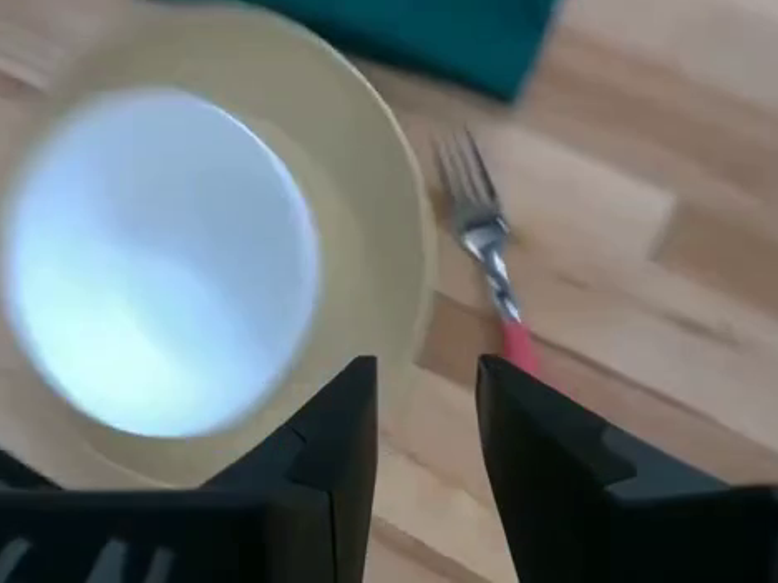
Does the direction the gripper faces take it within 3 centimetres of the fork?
no
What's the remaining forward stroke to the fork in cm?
18.2
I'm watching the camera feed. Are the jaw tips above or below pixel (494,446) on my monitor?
above
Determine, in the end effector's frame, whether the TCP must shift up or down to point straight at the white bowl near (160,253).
down
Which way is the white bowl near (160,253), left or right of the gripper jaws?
left
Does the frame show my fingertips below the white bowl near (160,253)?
yes
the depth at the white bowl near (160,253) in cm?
31.5
